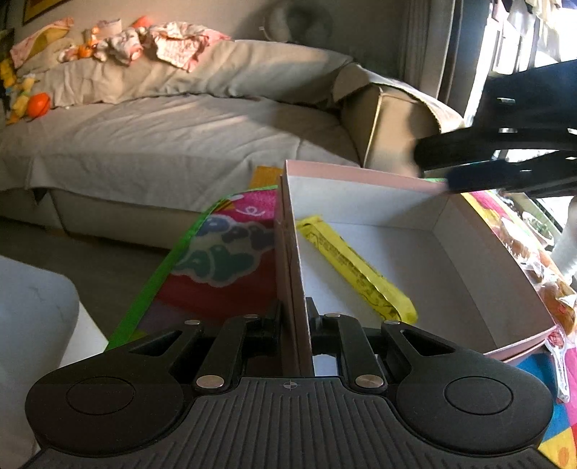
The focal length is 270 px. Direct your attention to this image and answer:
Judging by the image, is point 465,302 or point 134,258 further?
point 134,258

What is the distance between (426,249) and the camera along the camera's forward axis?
0.822 ft

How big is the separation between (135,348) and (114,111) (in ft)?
3.692

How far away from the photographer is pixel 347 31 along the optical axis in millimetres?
938

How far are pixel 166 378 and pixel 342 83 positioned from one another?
991 mm

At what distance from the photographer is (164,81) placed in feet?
3.190

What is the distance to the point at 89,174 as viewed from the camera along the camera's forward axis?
62.2 cm

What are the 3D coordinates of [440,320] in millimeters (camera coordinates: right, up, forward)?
(122, -65, 187)

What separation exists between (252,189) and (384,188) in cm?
15.6

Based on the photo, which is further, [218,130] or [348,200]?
[218,130]

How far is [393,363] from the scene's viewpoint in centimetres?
7.5

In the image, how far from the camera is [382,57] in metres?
0.968

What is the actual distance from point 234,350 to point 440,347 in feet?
0.210

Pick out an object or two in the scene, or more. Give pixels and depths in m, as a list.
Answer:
- long yellow snack packet (355,268): 0.207 m
- shallow pink cardboard box (396,207): 0.255 m
- grey covered sofa (173,133): 0.638 m

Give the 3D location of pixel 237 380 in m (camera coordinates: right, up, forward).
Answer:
(-0.014, -0.037, 0.062)

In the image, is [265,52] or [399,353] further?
[265,52]

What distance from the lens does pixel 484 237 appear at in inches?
8.02

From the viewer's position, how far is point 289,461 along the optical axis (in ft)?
0.118
